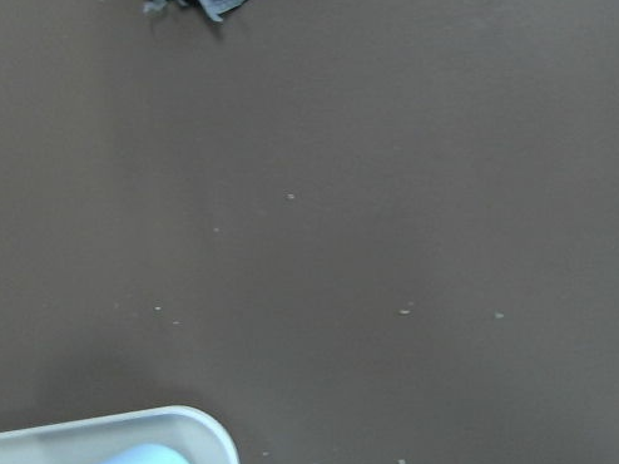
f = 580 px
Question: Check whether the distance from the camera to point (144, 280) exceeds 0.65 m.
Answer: Nope

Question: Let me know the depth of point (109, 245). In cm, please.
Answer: Close to 32.8 cm.

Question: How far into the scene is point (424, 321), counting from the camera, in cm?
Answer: About 29.2 cm.

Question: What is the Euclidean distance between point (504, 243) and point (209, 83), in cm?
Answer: Somewhere around 17.5 cm.

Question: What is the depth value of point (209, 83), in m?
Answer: I'd say 0.313 m.

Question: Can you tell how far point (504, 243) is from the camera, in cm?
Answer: It's roughly 28.3 cm from the lens.

